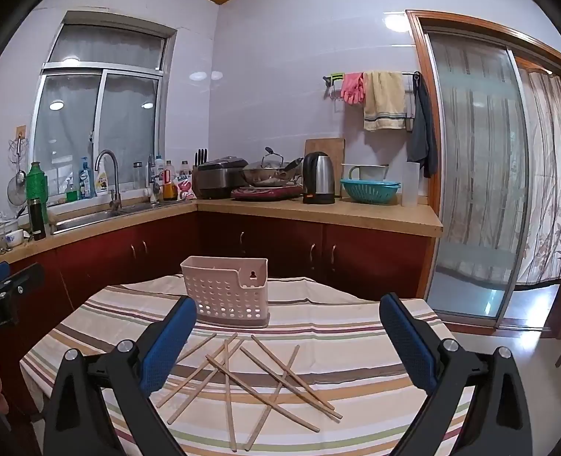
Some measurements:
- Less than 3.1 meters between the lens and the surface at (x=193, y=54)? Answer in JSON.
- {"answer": true}
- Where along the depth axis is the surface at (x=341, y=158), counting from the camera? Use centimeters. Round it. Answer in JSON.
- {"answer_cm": 122}
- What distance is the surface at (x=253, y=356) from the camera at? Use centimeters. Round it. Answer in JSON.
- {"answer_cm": 37}
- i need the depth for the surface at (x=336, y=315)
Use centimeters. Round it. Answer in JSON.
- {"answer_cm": 50}
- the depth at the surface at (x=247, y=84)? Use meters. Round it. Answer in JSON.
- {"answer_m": 1.50}
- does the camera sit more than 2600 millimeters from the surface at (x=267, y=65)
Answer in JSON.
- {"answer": false}
